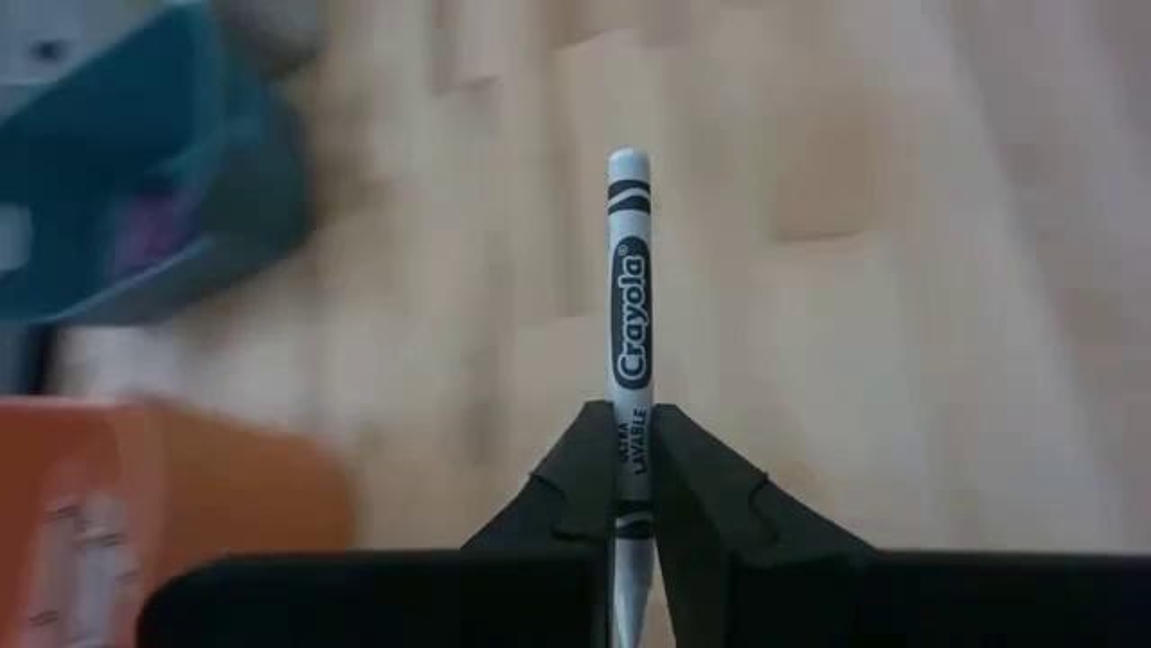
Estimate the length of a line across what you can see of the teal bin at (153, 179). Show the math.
Real size ≈ 15.6 cm
Edges: (57, 85), (200, 295)
Size in pixels = √((200 - 57)² + (295 - 85)²) = 254 px
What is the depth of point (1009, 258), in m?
0.221
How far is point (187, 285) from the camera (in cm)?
34.8
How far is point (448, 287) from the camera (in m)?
0.311
